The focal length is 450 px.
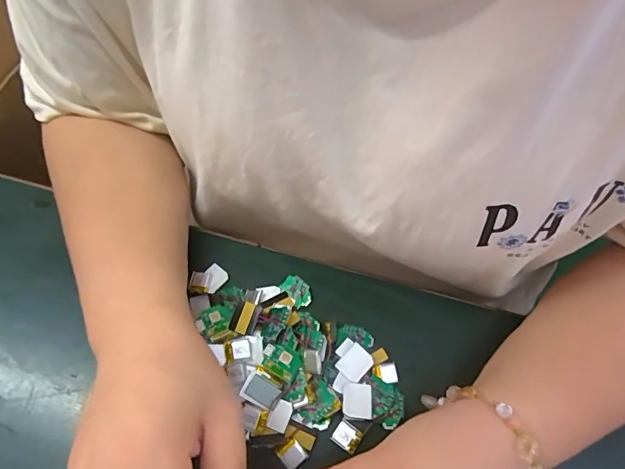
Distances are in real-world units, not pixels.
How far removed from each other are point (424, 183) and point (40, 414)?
0.282m

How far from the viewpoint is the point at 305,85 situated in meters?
0.213

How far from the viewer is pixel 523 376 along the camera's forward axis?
242mm

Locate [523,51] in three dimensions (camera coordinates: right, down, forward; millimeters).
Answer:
(85, -74, 179)

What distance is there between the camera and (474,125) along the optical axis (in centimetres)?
19.8

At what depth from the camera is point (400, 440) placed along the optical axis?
0.734 ft

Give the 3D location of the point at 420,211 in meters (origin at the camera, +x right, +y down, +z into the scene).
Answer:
(0.057, -0.012, 0.233)

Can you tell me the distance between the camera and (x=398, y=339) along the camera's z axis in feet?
1.069

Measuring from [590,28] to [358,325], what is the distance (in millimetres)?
222

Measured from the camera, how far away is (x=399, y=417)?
28.6 cm

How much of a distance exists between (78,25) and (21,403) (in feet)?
0.792

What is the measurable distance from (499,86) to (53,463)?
1.071ft

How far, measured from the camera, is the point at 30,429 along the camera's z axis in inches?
11.33

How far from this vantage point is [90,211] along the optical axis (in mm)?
285

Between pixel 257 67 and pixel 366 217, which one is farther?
pixel 366 217

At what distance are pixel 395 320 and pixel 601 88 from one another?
204mm

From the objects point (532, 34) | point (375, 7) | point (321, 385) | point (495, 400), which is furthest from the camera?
point (321, 385)

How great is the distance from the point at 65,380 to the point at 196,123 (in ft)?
0.638

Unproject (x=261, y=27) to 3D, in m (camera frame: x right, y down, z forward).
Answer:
(-0.023, -0.092, 0.197)

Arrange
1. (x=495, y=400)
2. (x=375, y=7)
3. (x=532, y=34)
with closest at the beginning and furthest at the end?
(x=532, y=34), (x=375, y=7), (x=495, y=400)

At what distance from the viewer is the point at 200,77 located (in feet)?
0.760

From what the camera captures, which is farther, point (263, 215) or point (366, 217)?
point (263, 215)

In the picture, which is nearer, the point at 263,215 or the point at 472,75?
the point at 472,75
